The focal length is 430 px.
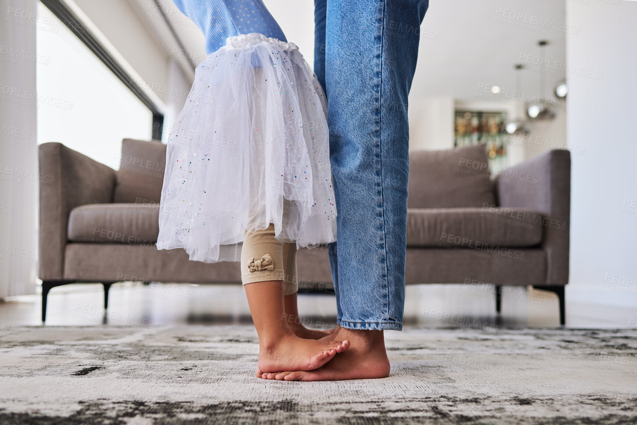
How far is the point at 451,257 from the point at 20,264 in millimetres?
2418

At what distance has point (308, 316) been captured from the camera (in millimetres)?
1785

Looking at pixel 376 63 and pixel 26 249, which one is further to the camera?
pixel 26 249

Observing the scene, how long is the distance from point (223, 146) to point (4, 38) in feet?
8.33

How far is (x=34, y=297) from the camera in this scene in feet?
8.79

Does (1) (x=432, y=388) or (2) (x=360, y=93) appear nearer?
(1) (x=432, y=388)

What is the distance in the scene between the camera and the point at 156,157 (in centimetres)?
232

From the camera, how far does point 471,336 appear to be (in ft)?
4.09

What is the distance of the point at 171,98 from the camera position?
570cm

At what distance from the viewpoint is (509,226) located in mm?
1622

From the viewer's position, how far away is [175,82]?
18.9ft

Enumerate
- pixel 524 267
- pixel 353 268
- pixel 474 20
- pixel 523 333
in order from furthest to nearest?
pixel 474 20 > pixel 524 267 > pixel 523 333 > pixel 353 268

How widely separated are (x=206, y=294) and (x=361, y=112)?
8.76 ft

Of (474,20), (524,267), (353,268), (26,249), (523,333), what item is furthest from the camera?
(474,20)

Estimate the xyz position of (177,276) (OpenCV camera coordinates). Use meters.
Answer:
(-0.52, 0.24, 1.59)

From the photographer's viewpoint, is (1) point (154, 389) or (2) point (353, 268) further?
(2) point (353, 268)

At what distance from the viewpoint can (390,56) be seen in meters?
0.76

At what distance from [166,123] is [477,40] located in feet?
13.3

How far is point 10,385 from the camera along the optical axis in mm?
632

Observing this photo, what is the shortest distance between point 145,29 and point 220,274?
4245 mm

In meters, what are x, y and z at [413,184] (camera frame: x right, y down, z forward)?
(0.49, -0.14, 2.24)

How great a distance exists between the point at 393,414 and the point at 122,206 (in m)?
1.42

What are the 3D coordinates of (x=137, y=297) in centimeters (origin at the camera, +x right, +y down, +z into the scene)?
(-114, 54, 270)
